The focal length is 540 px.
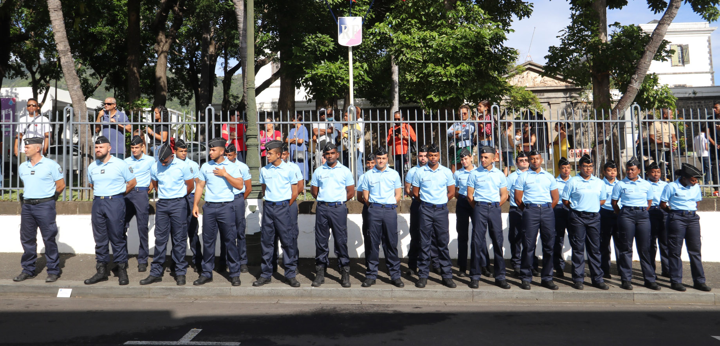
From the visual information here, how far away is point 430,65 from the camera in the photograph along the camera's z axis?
14.8m

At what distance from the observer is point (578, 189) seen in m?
7.54

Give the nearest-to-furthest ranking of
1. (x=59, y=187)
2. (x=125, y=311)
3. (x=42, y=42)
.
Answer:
(x=125, y=311) → (x=59, y=187) → (x=42, y=42)

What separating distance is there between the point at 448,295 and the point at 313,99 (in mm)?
11560

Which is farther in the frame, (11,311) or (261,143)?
(261,143)

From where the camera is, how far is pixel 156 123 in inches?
360

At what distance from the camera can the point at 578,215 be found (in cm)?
757

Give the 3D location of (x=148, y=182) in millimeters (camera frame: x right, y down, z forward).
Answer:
(-3232, 146, 8172)

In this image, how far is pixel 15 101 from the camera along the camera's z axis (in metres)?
30.6

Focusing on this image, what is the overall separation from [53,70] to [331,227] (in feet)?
89.5

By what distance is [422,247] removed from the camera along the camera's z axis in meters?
7.59

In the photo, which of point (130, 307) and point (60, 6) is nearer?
point (130, 307)

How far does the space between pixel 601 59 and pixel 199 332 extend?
12.2 meters

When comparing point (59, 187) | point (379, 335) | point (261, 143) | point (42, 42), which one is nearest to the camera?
point (379, 335)

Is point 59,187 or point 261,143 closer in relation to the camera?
point 59,187

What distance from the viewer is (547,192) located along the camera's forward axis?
7.48 metres

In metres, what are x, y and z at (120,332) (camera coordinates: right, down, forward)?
(-2.38, 1.59, 5.32)

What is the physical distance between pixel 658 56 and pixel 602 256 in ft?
30.8

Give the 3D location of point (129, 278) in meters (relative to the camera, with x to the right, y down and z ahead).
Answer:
(-3.33, 1.52, 7.74)

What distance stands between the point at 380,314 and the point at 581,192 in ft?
11.3

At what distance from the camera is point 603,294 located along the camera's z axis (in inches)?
282

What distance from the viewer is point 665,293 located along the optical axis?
715cm

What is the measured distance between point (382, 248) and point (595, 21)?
8.85 meters
